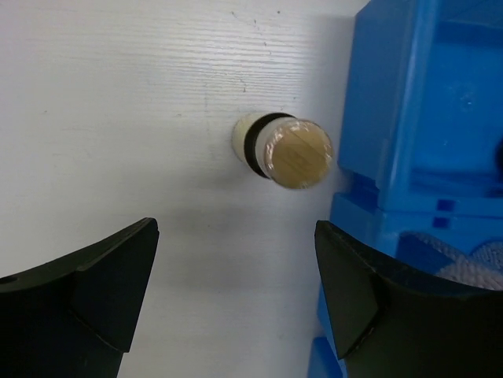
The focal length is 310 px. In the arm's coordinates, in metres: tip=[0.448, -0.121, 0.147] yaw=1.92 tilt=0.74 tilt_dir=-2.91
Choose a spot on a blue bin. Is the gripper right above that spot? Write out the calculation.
Blue bin: pixel (408, 94)
Where the gripper would land: (225, 188)
Offset right in the image ≈ 0.092 m
Offset up in the image ≈ 0.065 m
Image right, in the arm's axes = (cos(yaw), sin(yaw)) = (cos(1.92), sin(1.92)) = (-0.342, 0.940)
Image up, in the arm's axes = (-sin(yaw), cos(yaw)) = (-0.940, -0.342)
Move = offset right · image right + offset up · image up = 0.092 · (-0.342, 0.940) + 0.065 · (-0.940, -0.342) = (-0.093, 0.064) m
Target = tip + move = (0.448, -0.121) + (-0.093, 0.064) = (0.355, -0.057) m
Distance to move = √((-0.093)² + 0.064²) = 0.113 m
Lined up (within 0.02 m)? 0.113 ≥ 0.02, so no
